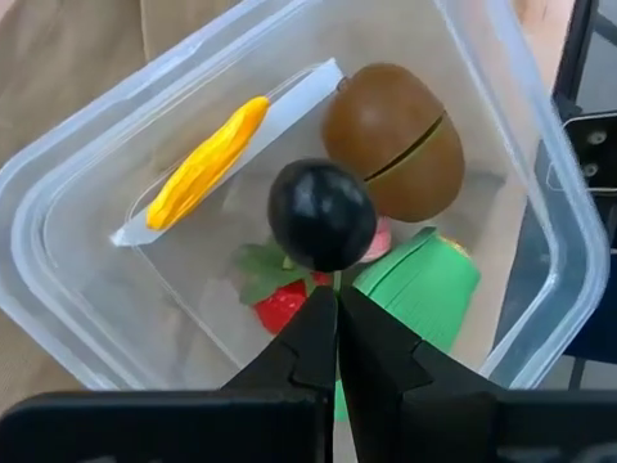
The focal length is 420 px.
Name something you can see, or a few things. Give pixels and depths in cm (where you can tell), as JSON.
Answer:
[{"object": "brown kiwi", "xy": [392, 124], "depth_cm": 15.8}, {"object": "small black round berry", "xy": [321, 207]}, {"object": "clear tupperware", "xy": [46, 207]}, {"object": "red strawberry", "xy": [283, 306], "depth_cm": 16.2}]

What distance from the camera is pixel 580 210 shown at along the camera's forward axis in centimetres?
17.5

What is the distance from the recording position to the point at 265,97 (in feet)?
0.572

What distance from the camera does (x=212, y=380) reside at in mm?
179

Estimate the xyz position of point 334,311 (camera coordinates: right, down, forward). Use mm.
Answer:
(6, 17, 88)

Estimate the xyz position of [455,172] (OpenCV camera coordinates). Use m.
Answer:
(0.061, -0.024, 0.172)

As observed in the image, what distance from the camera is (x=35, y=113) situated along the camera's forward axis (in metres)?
0.149

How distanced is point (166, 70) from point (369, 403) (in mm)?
86

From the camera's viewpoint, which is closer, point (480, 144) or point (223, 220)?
point (223, 220)

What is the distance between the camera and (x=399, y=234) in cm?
19.3

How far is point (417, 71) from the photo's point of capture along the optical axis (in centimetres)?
21.1

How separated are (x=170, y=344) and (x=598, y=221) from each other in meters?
0.186

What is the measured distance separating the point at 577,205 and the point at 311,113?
0.391ft

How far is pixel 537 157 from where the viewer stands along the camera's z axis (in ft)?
0.572

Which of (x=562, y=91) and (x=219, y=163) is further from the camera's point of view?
(x=562, y=91)

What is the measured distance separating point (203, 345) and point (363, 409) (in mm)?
114

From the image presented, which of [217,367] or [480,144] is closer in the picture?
[217,367]

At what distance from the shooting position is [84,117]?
92 mm
